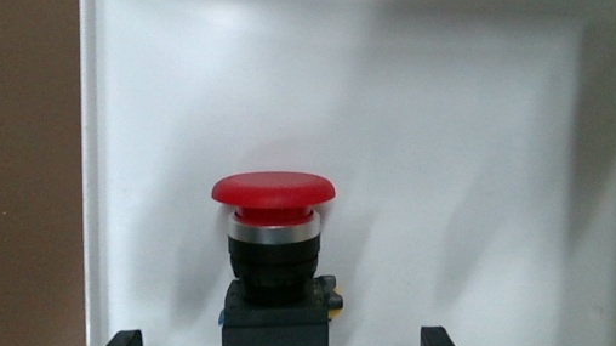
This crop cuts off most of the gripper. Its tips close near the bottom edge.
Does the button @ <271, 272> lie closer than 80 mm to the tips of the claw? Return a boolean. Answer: True
